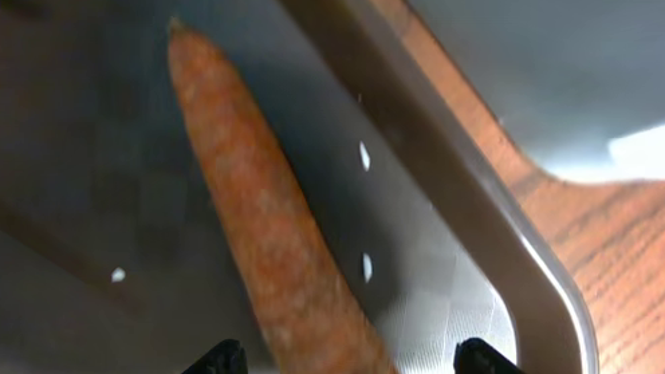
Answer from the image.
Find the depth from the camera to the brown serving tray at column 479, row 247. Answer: 0.116 m.
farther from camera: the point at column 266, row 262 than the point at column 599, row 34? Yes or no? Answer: Yes.
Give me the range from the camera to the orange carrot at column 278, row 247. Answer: 0.096 m.
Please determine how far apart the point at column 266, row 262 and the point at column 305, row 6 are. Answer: 0.065 m.
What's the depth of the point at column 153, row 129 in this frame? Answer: 0.116 m.
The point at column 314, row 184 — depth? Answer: 0.117 m.
